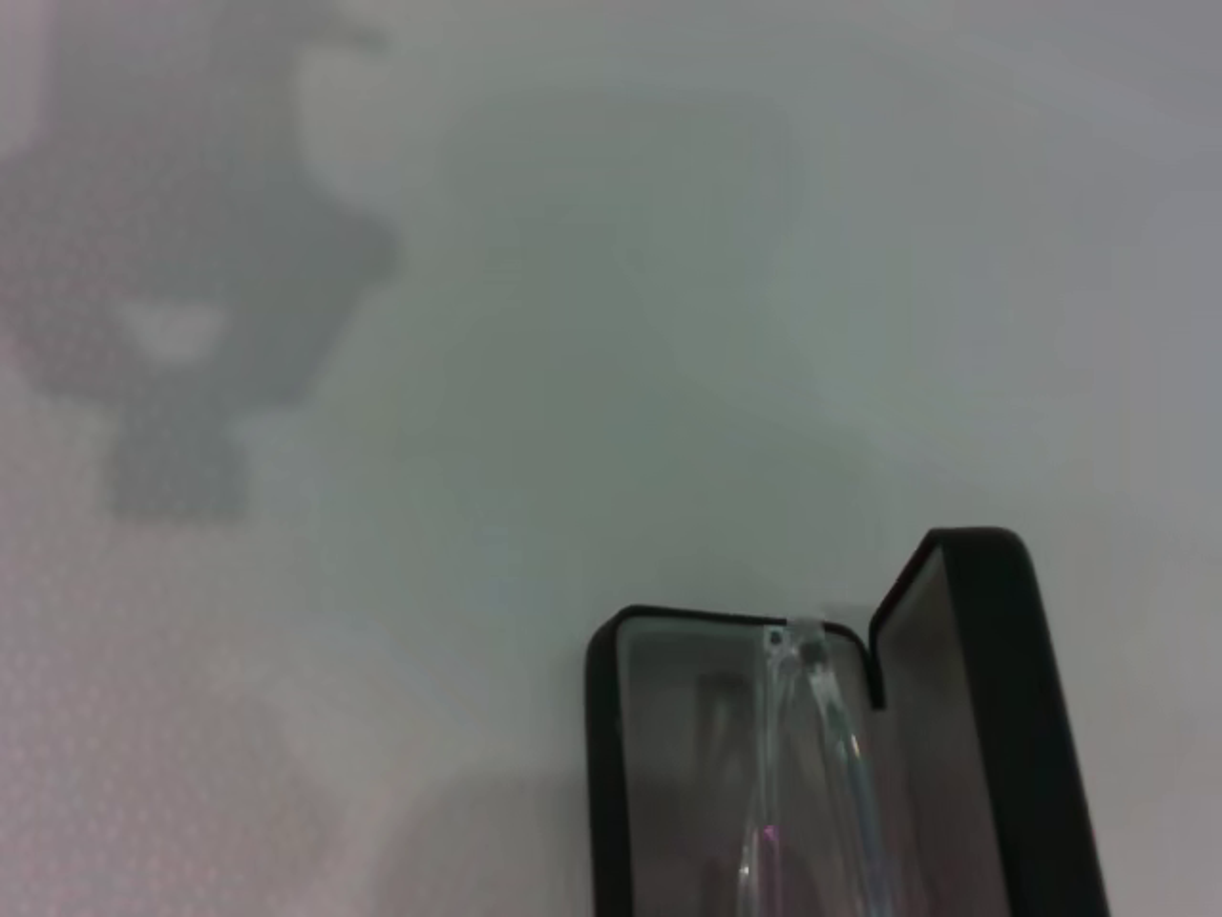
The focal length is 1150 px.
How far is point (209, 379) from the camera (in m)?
0.235
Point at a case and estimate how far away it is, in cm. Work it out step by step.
Position in the image: (690, 726)
Edge pixels: (587, 723), (1066, 723)
Size in pixels = 1066 - 587 = 479 px
Real size ~ 9.2 cm
Distance from the camera = focal length * real size / size in pixels = 1150 * 9.2 / 479 = 22.1 cm
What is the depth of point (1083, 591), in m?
0.323
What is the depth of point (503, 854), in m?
0.222
